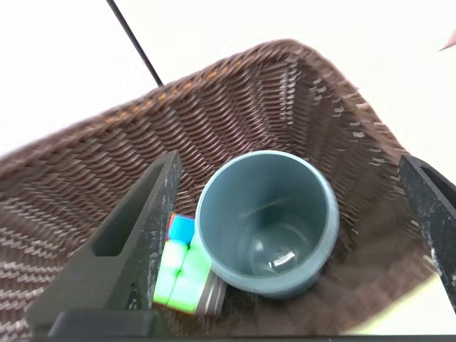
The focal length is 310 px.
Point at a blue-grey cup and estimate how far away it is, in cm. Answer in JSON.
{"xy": [266, 223], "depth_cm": 25.2}
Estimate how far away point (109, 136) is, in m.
0.226
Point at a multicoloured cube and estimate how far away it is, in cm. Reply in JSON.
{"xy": [178, 280], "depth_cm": 19.1}
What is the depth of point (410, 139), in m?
0.303
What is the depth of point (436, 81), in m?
0.333
